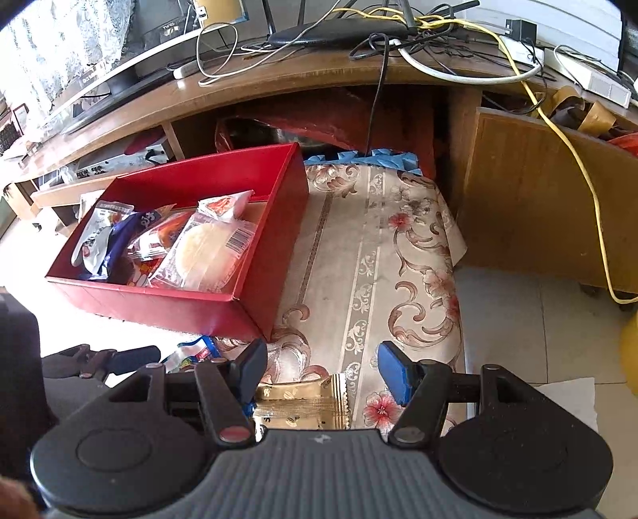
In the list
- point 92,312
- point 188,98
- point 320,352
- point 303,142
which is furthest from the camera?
point 303,142

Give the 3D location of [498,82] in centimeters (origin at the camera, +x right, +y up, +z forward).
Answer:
(17.5, 19.3, 20.8)

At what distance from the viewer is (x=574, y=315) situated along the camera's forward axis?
0.43 metres

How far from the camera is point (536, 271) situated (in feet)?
1.13

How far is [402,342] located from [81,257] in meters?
0.34

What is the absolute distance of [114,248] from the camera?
256 mm

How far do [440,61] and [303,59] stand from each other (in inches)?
6.63

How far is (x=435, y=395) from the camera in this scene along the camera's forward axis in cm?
7.2

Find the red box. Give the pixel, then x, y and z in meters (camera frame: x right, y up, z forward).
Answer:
[159,303], at (-0.122, -0.020, 0.199)

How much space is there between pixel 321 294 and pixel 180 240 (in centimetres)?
12.9

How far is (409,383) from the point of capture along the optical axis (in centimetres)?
9.0

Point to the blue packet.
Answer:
(191,351)

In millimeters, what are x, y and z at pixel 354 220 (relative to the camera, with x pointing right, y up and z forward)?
(32, 55, 289)

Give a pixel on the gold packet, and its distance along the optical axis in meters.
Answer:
[302,403], 0.187 meters

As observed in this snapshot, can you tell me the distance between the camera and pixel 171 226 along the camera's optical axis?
253 mm

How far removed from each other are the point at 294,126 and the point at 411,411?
1.301 ft

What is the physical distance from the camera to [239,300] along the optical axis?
176mm

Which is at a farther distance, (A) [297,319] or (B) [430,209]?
(B) [430,209]

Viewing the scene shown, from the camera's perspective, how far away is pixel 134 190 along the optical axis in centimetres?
34.4

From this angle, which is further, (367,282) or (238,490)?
(367,282)
